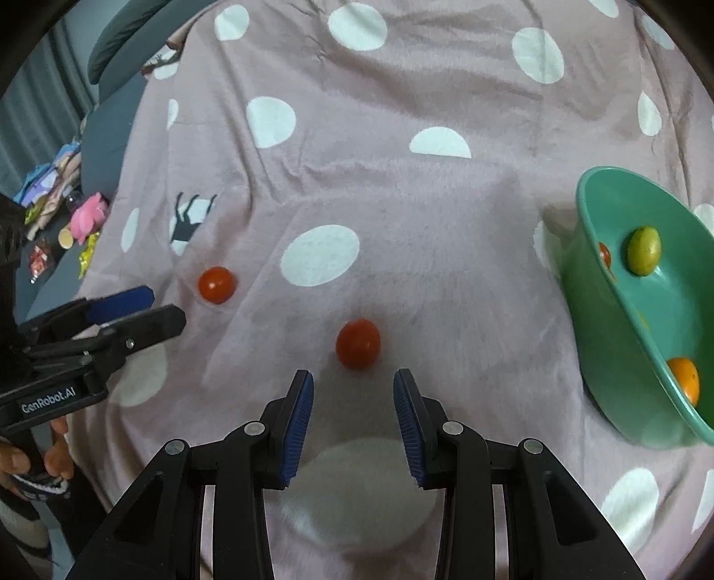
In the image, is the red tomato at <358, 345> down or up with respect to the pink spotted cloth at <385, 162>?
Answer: down
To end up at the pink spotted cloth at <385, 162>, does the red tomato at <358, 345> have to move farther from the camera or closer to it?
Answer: farther
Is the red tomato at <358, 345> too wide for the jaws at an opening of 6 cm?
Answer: no
